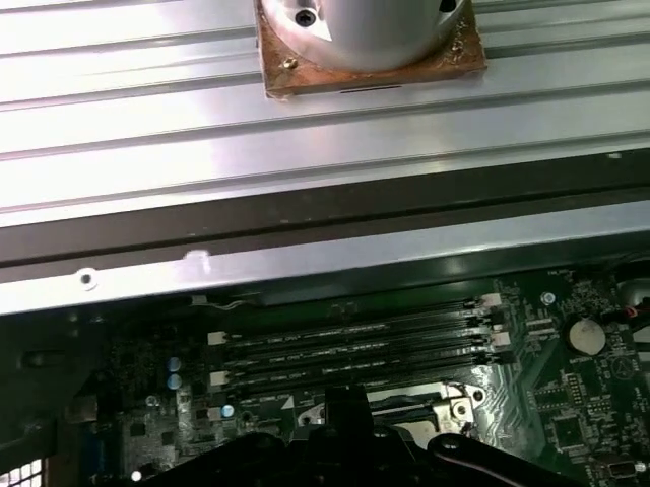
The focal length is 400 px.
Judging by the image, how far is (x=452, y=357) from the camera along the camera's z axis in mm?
222

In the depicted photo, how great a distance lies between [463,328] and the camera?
0.224 metres

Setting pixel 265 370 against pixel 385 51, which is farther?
pixel 385 51

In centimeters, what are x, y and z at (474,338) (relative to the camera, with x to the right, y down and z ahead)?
(8.4, 5.0, 22.2)

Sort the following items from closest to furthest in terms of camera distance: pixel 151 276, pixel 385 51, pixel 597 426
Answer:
pixel 151 276
pixel 597 426
pixel 385 51

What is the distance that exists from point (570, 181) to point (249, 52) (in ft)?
0.863

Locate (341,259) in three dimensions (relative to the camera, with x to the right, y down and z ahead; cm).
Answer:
(0.4, 0.2, 8.4)

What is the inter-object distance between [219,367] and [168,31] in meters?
0.247

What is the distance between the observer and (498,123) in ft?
0.918

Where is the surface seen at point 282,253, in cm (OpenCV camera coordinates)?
(-0.8, 0.1, 8.4)

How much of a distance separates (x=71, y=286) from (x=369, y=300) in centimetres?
16.8

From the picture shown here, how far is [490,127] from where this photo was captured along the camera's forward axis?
279 millimetres

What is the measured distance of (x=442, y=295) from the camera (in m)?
0.230

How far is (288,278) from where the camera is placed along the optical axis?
0.086 metres

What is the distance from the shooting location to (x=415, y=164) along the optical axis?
0.272 meters

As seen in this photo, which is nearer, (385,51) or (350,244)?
(350,244)

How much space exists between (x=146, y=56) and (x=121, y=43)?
23mm

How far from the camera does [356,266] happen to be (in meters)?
0.084

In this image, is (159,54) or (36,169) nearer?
(36,169)

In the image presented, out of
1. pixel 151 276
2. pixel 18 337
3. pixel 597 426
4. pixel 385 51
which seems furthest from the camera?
pixel 385 51

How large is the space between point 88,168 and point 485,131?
0.891ft

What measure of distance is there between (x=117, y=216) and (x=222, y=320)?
151 millimetres

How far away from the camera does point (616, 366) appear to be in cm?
22.4
